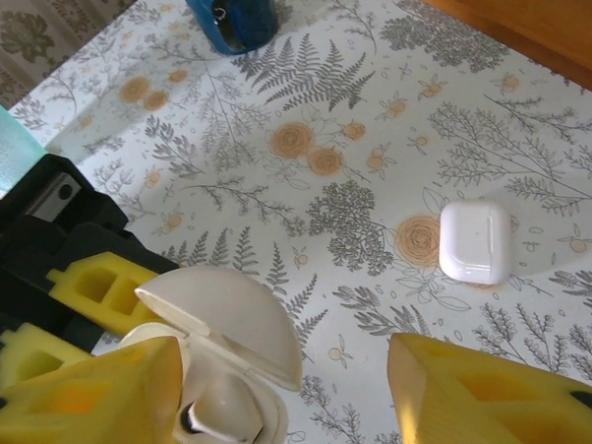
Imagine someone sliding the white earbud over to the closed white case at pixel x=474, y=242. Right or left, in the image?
Right.
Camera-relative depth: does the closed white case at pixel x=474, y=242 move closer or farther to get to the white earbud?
Closer.
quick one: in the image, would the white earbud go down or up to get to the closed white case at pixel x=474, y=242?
Up.
